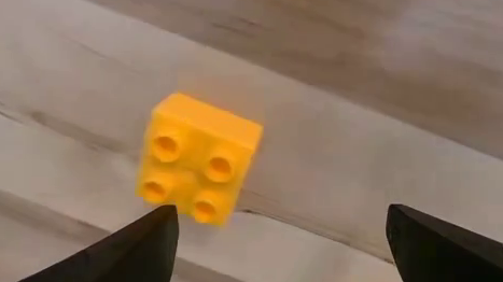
The alignment correction needed for the small yellow four-stud block in the gripper's own frame is 1in left and 1in up.
In this image, the depth of the small yellow four-stud block is roughly 4in.
